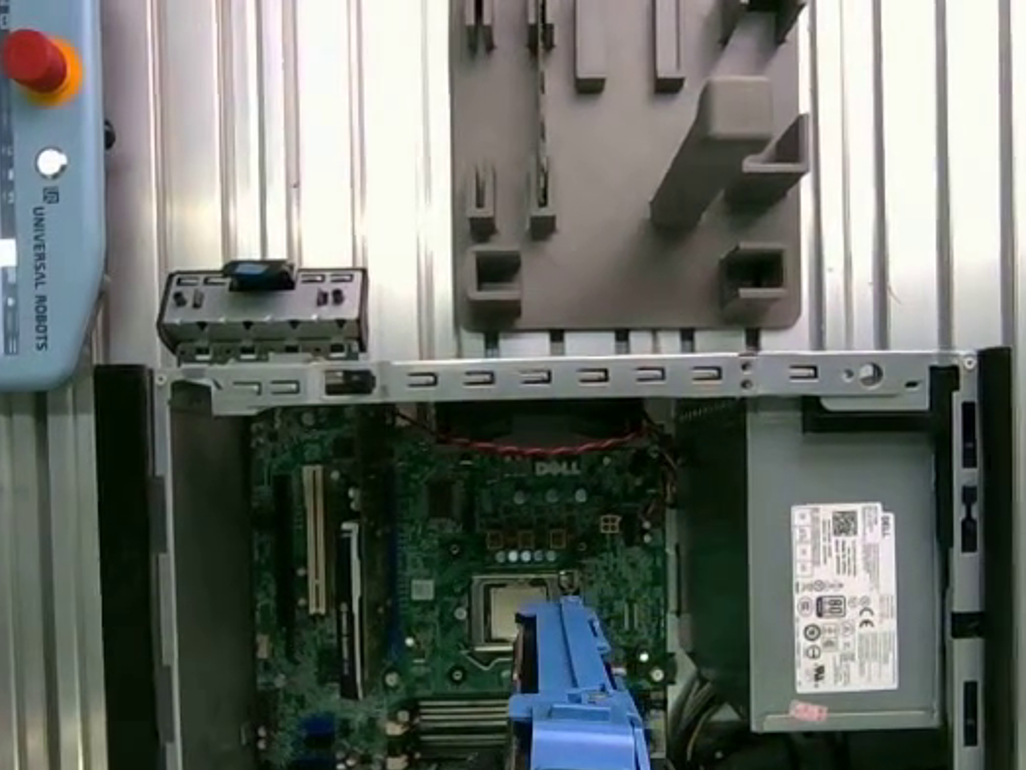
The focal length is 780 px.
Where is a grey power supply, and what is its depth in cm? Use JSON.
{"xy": [839, 569], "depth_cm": 31.5}
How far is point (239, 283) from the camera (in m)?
0.334
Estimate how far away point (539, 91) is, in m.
0.450
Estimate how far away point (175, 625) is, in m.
0.307
